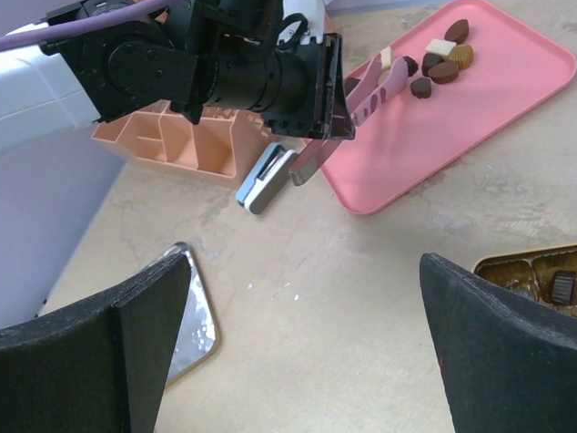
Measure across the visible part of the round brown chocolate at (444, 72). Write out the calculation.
Physical span ≈ 3.5 cm
Endpoints: (429, 72), (458, 72)
Span in the image = 458 − 429 = 29 px
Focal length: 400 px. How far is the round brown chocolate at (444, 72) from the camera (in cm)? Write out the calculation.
Distance from the camera = focal length × physical span / span in the image = 400 × 3.5 / 29 = 48.3 cm
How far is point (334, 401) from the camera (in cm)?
39.7
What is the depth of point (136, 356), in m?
0.103
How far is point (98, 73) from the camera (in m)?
0.243
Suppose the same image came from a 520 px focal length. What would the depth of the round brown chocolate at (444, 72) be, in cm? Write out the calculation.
Distance from the camera = focal length × physical span / span in the image = 520 × 3.5 / 29 = 62.8 cm
